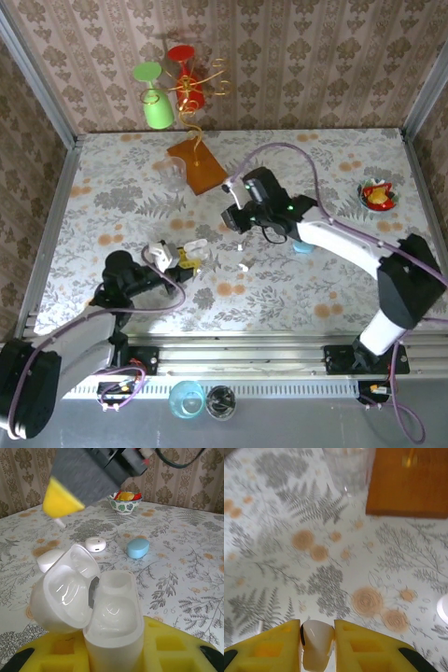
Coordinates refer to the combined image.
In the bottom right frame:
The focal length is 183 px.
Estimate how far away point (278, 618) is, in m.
0.27
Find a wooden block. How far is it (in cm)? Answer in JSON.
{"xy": [409, 480], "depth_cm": 29.5}
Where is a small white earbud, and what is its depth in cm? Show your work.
Location: (317, 641)
Edges: (303, 645), (331, 645)
Apparent span = 331 - 303 = 28 px
True span ≈ 1.3 cm
Depth = focal length · true span / apparent span = 183 · 1.3 / 28 = 8.5 cm
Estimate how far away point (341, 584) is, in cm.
27.0
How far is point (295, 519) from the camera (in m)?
0.34
